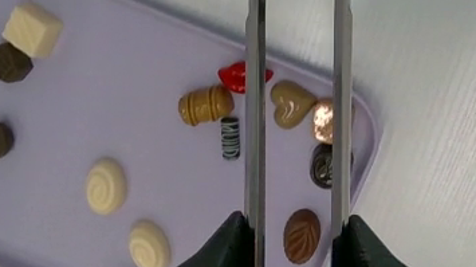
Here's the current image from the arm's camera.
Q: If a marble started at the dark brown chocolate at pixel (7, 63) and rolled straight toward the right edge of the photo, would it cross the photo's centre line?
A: yes
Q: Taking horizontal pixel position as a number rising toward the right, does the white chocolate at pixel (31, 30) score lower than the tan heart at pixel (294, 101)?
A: yes
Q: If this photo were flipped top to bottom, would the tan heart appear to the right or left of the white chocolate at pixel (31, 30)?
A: right
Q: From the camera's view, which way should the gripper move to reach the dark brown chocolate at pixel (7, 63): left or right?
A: left
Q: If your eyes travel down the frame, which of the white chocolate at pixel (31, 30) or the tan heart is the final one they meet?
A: the tan heart
